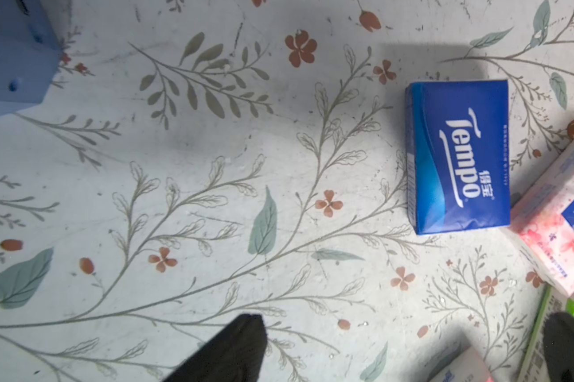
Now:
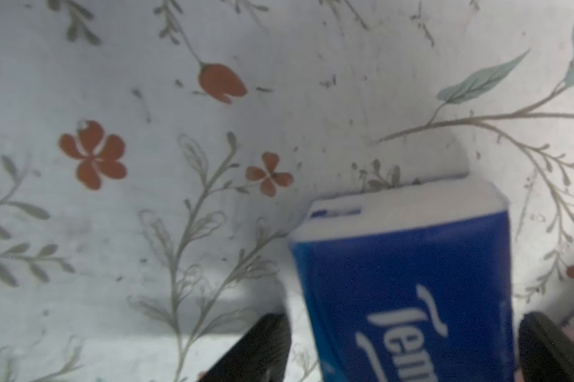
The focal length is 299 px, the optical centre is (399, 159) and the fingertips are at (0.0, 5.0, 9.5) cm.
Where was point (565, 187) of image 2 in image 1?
[531, 101]
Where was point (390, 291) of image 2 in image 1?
[456, 109]
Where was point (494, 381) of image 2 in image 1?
[500, 169]
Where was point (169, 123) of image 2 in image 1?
[341, 37]
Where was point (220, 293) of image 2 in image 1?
[347, 138]
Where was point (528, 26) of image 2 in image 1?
[513, 15]
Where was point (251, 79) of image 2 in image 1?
[383, 22]
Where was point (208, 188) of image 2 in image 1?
[353, 74]
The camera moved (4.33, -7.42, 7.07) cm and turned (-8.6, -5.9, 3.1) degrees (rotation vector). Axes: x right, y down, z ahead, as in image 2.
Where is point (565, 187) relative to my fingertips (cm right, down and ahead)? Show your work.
Match in image 1: (531, 101)
Lens distortion: small
Corrected for the turn = (531, 101) rotated by (8.6, 5.9, -3.1) degrees = (572, 39)
Shift in y = 39 - 187 = -148 px
Pixels from centre = 39 - 159 = -120 px
Depth = (focal length * move down - pixels from centre * move ahead) / shift = (299 * (-7.42) - (-120) * 7.07) / (-148) = (-2218.58 - (-848.4)) / (-148) = -1370.18 / (-148) = 9.3 cm
Right of the camera = (x - centre x) * depth / focal length = (565 - 399) * 9.3 / 299 = 5.2 cm
Down from the camera = (y - centre y) * depth / focal length = (187 - 159) * 9.3 / 299 = 0.9 cm
Offset = (right, down, depth) - fingertips = (5.2, 0.9, 9.3) - (0.0, 5.0, 9.5) = (5.2, -4.1, -0.2) cm
If I closed now, would that point be between the fingertips? no
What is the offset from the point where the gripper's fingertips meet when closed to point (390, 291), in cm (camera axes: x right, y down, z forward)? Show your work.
Match in image 1: (456, 109)
Lens distortion: small
Corrected for the turn = (456, 109) rotated by (8.6, 5.9, -3.1) degrees = (487, 55)
Shift in y = 55 - 291 = -236 px
Pixels from centre = 55 - 159 = -104 px
Depth = (focal length * move down - pixels from centre * move ahead) / shift = (299 * (-7.42) - (-104) * 7.07) / (-236) = (-2218.58 - (-735.28)) / (-236) = -1483.3 / (-236) = 6.3 cm
Right of the camera ≈ -0.2 cm
Down from the camera ≈ 2.6 cm
Offset = (right, down, depth) - fingertips = (-0.2, 2.6, 6.3) - (0.0, 5.0, 9.5) = (-0.2, -2.4, -3.2) cm
If I closed now, would that point be between the fingertips? no
